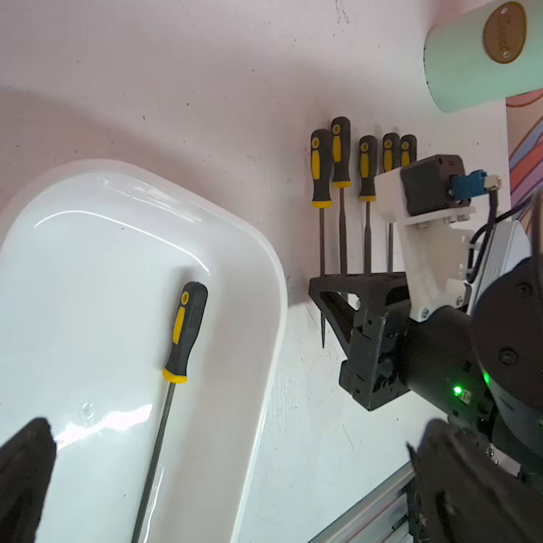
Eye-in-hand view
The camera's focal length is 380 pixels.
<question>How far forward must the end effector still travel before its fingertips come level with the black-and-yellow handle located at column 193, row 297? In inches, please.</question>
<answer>Around 5.5 in to go.</answer>
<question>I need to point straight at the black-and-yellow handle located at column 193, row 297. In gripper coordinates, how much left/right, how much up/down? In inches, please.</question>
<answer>Move the gripper 1.1 in to the left and 2.5 in down.</answer>
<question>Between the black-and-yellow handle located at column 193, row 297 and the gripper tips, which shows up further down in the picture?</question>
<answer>The gripper tips are further down in the picture.</answer>
